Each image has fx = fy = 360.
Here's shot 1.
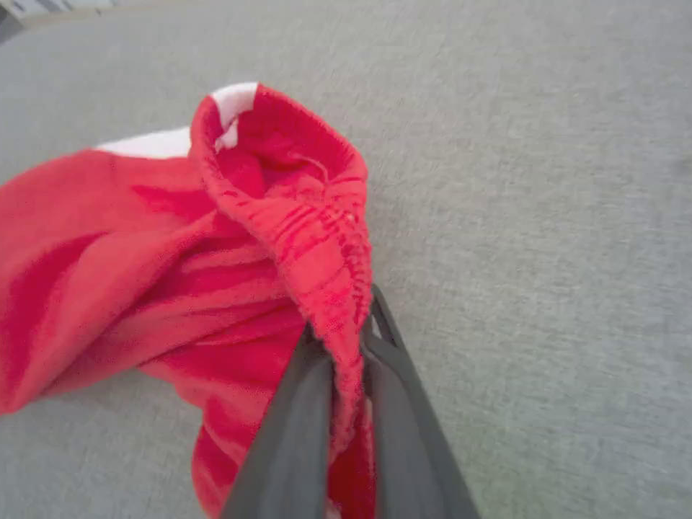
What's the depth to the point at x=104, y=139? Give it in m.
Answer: 0.241 m
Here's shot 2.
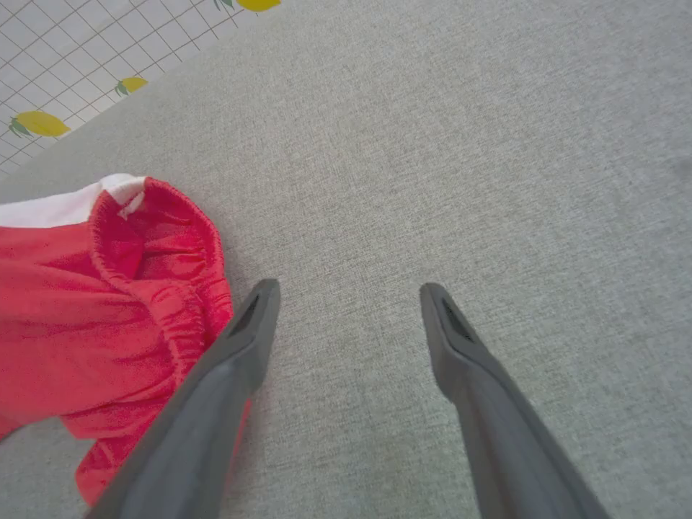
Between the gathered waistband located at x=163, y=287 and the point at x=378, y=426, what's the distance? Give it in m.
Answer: 0.105 m
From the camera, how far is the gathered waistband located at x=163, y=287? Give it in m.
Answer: 0.151 m
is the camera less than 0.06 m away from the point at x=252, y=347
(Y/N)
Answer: N
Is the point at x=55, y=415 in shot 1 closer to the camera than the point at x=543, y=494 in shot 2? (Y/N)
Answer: N
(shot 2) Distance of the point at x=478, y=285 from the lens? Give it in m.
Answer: 0.140 m
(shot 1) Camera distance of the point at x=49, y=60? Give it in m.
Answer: 0.330 m
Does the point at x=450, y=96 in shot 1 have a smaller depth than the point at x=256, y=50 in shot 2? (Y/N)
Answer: Y
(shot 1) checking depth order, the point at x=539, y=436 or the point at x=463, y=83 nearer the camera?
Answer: the point at x=539, y=436
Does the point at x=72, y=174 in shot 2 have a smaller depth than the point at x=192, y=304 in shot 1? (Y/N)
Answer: N
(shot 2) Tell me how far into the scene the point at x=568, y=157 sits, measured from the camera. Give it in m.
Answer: 0.150 m
